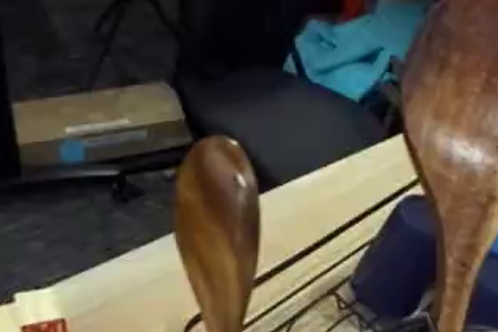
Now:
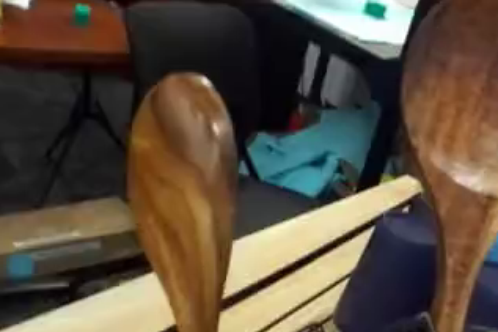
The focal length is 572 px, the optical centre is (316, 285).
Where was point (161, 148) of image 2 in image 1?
[200, 202]
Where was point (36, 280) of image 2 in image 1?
[88, 167]
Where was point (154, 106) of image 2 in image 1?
[197, 162]
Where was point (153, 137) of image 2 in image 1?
[194, 190]
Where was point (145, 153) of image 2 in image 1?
[188, 203]
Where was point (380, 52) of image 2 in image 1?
out of view
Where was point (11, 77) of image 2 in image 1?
out of view
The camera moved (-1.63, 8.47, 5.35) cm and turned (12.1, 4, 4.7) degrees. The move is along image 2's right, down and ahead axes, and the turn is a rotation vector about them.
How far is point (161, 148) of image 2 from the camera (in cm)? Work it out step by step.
Match in image 1: (200, 202)
Lens distortion: small
Without the rotation = (200, 202) rotated by (-12.1, -4, -4.7) degrees = (157, 335)
Shift in y = 335 − 148 = 187 px
Pixels from centre = 335 − 285 = 50 px
Depth = (focal length × move down − pixels from centre × move ahead) ÷ shift = (572 × 8.47 − 50 × 5.35) ÷ 187 = (4844.84 − 267.5) ÷ 187 = 4577.34 ÷ 187 = 24.5 cm
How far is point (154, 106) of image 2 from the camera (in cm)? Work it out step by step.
Match in image 1: (197, 162)
Lens distortion: small
Without the rotation = (197, 162) rotated by (-12.1, -4, -4.7) degrees = (153, 295)
Shift in y = 295 − 106 = 189 px
Pixels from centre = 295 − 285 = 10 px
Depth = (focal length × move down − pixels from centre × move ahead) ÷ shift = (572 × 8.47 − 10 × 5.35) ÷ 189 = (4844.84 − 53.5) ÷ 189 = 4791.34 ÷ 189 = 25.4 cm
